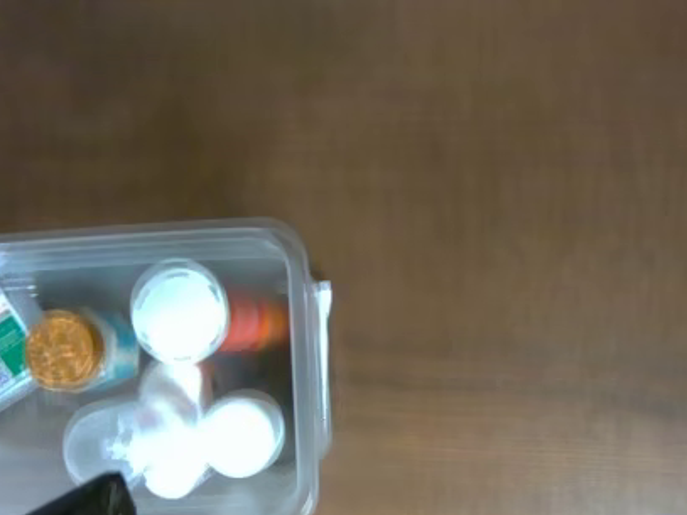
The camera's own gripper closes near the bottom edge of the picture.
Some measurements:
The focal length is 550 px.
gap between jaw tips and the white cap at (240, 429)? A rough figure will do. Tell me briefly.

Approximately 5 in.

How far forward of the tool tip is the container at (75, 269), along the tool axis? A rough figure will do. Tell me briefly.

Still 10 in.

Which way to the container at (75, 269) from the tool tip, left or right? Tell me briefly.

My answer: left.

